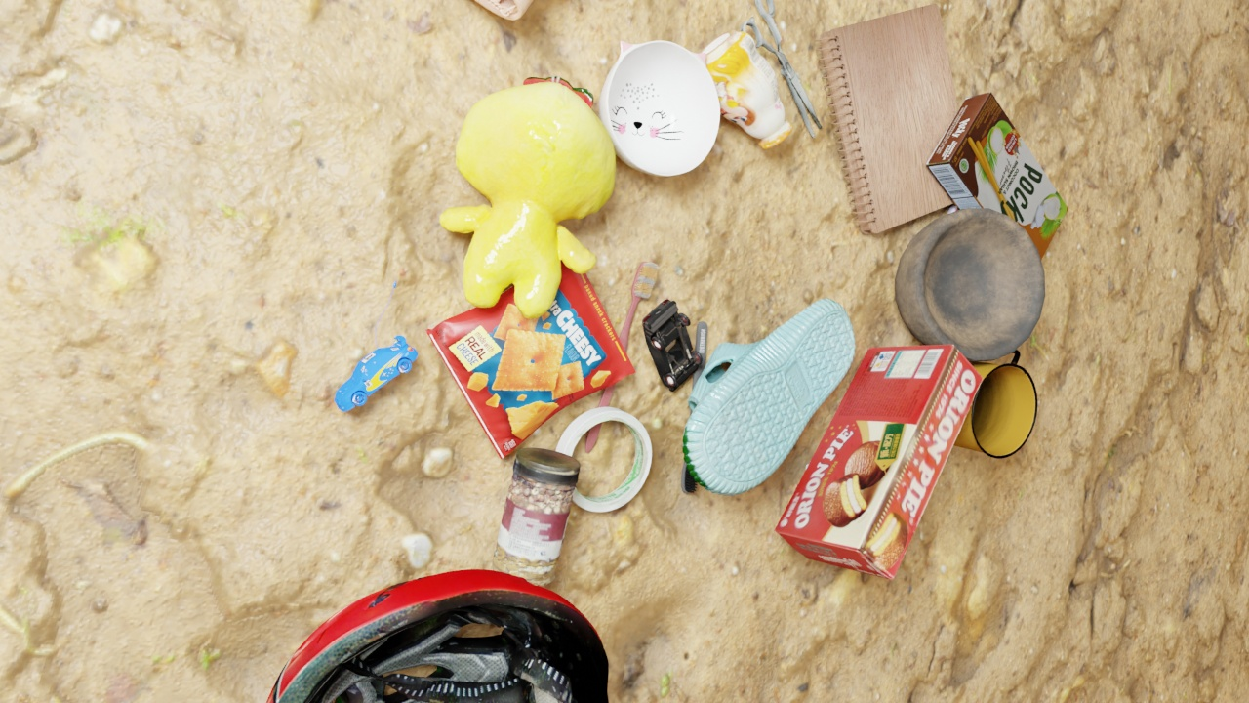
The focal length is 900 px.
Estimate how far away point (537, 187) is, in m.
0.682
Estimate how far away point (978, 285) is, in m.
0.927
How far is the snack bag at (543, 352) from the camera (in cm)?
76.7
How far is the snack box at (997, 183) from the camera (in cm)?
99.6
